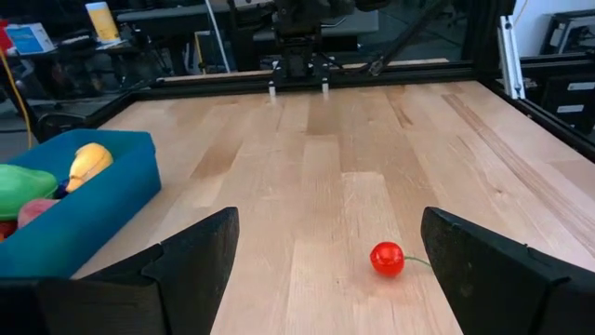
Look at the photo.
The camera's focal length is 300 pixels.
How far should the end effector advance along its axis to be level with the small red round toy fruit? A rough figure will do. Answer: 0.09 m
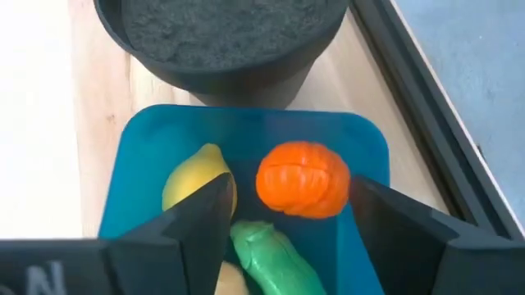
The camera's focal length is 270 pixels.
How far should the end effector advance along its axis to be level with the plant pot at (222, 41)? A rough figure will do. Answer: 0.03 m
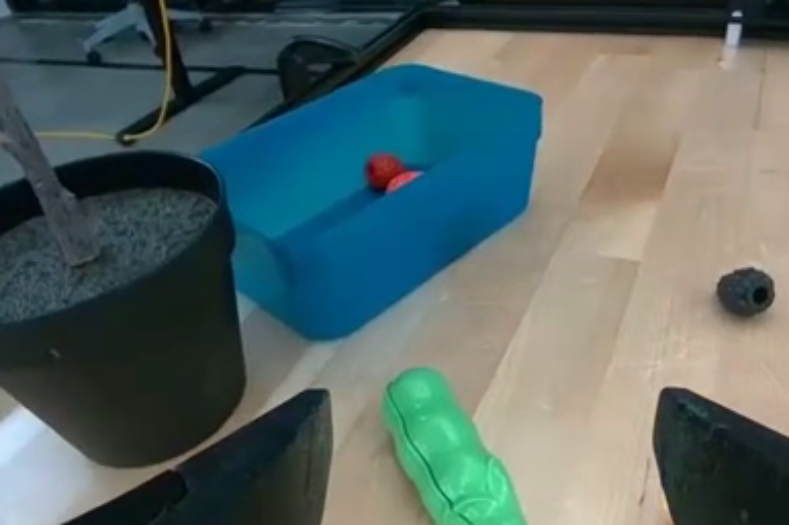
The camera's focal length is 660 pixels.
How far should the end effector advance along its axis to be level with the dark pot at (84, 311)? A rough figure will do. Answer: 0.10 m
